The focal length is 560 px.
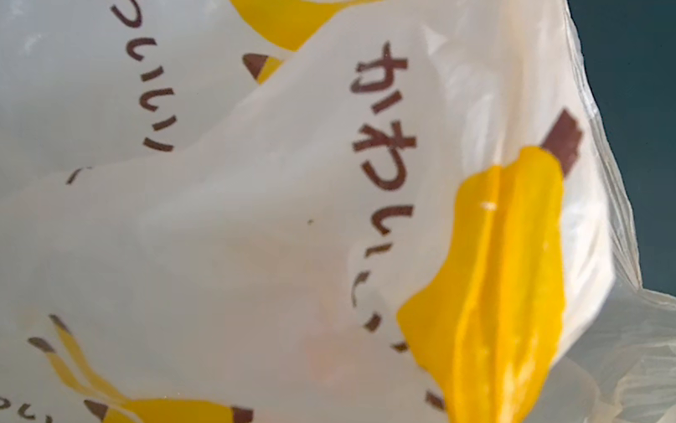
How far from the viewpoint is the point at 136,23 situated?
0.534 feet

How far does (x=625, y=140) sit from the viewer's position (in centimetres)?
39.2

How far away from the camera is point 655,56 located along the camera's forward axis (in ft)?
1.37

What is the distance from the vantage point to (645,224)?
379 millimetres

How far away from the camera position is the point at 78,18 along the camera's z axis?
16.5cm

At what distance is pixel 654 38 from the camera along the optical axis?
0.42 m

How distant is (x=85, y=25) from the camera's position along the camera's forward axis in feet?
0.54
